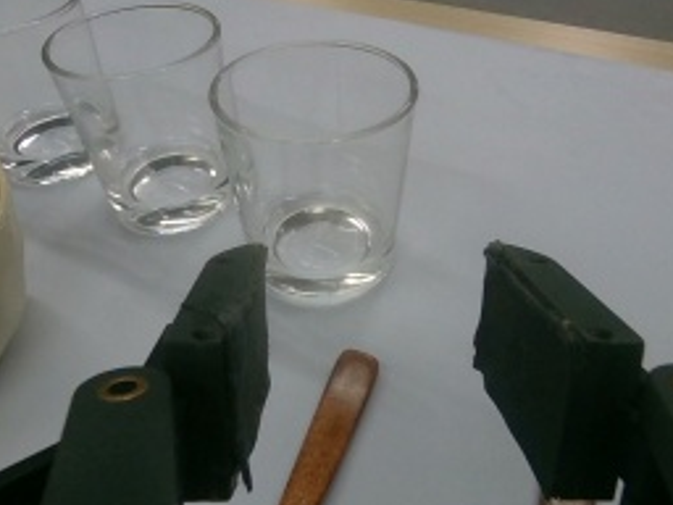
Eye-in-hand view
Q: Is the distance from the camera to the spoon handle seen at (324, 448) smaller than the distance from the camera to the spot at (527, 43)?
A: Yes.
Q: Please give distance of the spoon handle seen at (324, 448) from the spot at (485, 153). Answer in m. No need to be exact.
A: Estimated: 0.19m.
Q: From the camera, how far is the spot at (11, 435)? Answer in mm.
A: Estimated at 197mm.
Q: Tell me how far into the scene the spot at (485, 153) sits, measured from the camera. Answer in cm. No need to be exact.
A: It's about 31cm away.
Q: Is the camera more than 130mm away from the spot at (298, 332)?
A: Yes.
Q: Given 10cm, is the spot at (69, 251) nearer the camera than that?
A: No.
